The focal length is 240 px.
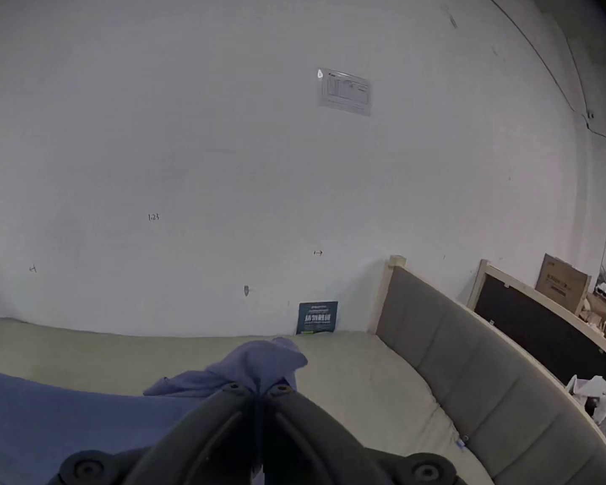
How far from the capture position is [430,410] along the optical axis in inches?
20.98

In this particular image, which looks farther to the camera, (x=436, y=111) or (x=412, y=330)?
(x=436, y=111)

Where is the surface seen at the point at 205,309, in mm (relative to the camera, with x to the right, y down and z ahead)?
(-372, 255, 841)

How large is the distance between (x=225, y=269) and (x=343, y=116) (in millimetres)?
723

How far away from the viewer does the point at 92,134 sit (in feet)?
1.860

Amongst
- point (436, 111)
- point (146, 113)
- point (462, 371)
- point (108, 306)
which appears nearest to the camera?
point (462, 371)

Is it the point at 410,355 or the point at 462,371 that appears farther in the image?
the point at 410,355

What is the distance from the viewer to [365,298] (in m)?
1.046

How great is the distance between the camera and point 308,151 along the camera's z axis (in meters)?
0.824

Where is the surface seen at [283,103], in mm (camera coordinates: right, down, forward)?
(-50, -486, 756)

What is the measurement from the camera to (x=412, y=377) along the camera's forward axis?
677mm

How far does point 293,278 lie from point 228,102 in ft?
2.241

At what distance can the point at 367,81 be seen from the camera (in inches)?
32.23

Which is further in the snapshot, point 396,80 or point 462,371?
point 396,80

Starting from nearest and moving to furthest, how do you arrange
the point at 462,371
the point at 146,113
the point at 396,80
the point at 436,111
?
1. the point at 462,371
2. the point at 146,113
3. the point at 396,80
4. the point at 436,111

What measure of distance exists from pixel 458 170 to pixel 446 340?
0.862 m

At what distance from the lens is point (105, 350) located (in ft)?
1.974

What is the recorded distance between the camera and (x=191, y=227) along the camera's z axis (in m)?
0.763

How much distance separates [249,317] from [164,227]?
1.562ft

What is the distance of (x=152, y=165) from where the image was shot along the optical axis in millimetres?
673

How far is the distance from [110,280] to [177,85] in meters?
0.756

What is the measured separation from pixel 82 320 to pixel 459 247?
188.5 centimetres

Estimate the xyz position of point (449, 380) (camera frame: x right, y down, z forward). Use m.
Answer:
(0.461, 0.389, 0.561)
